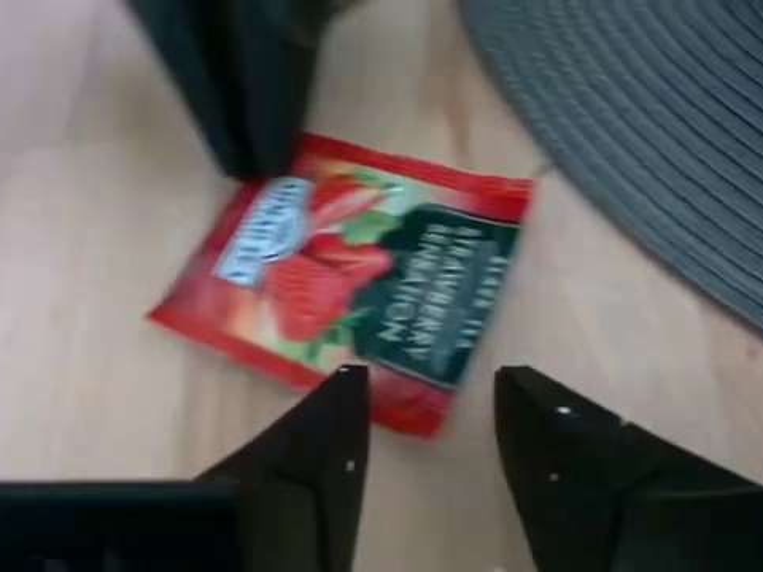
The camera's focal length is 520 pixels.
the red strawberry tea packet side relative to gripper (left/right) ... left
the red strawberry tea packet depth estimate ... 0.129 meters
left or right the brand label located at (269, 237) ... left
